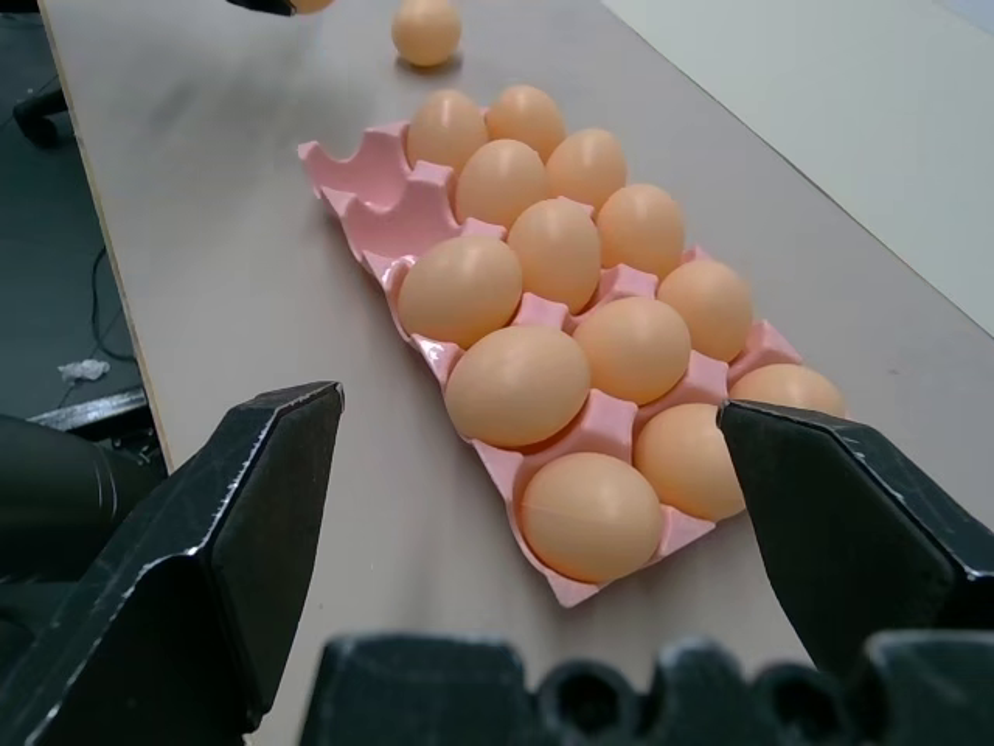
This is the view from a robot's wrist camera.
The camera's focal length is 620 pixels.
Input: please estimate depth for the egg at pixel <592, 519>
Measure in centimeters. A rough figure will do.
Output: 17 centimetres or so.
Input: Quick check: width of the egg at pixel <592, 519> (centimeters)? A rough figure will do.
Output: Close to 4 centimetres.
